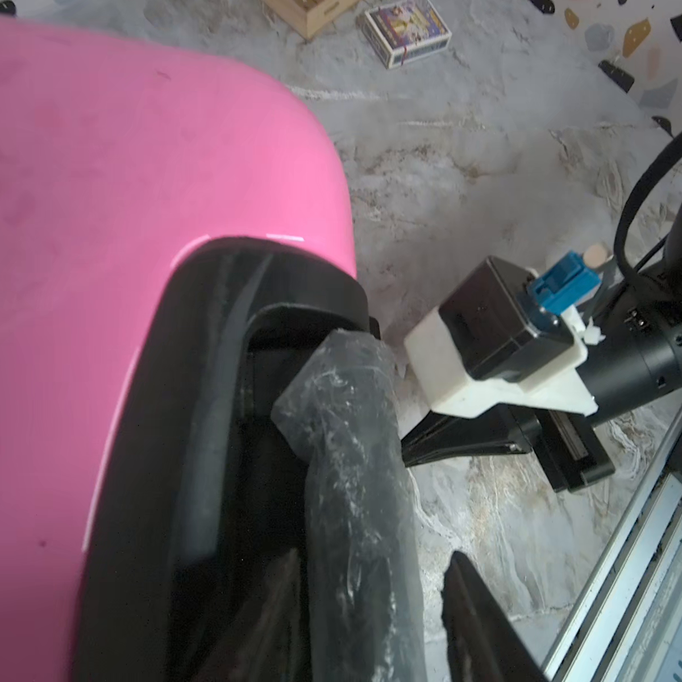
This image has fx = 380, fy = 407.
I'm the arm. In my wrist camera, how far is the plastic-wrapped black handle seen at [353, 441] above or below where I'm pointing?
Answer: Just 0.025 meters up.
Give the horizontal offset in the image from the fingertips to the plastic-wrapped black handle seen at [353, 441].
Answer: 0.005 meters to the left, approximately.
For this image, determine the depth of the plastic-wrapped black handle seen at [353, 441].
Answer: Maybe 0.097 meters.
